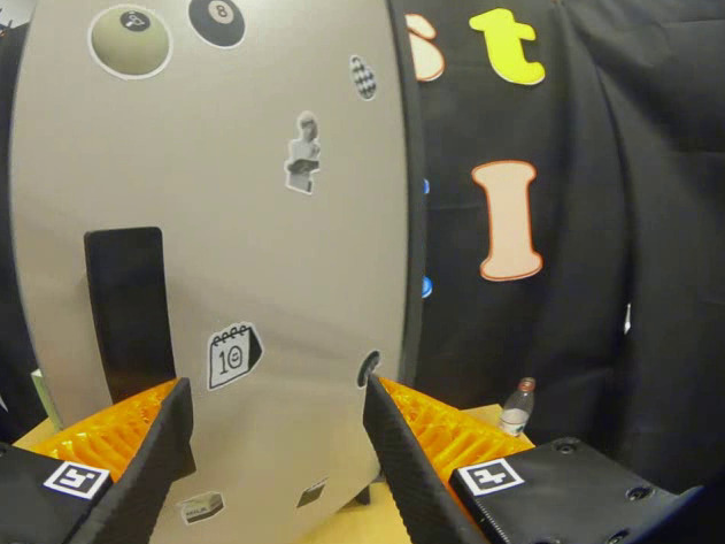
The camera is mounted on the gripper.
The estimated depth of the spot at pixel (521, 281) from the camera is thirty-three inches.
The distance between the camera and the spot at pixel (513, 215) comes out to thirty-two inches.
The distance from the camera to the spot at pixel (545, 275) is thirty-three inches.
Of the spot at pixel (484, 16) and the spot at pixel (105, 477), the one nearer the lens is the spot at pixel (105, 477).
